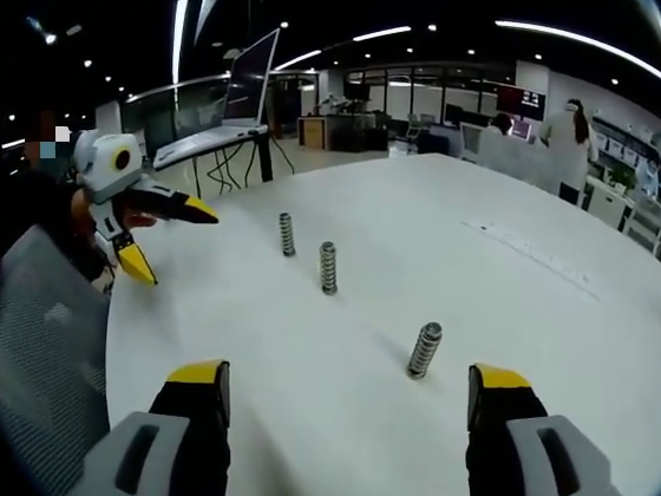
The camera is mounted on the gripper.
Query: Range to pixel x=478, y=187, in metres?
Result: Approximately 0.609 m.
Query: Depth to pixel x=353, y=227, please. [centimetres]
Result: Approximately 39.8 cm.
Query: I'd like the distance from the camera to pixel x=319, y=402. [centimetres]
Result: Approximately 16.2 cm.
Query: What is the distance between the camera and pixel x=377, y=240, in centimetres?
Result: Approximately 36.2 cm.
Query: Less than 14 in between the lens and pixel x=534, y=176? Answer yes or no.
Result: No.
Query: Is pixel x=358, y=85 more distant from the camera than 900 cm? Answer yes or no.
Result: No.
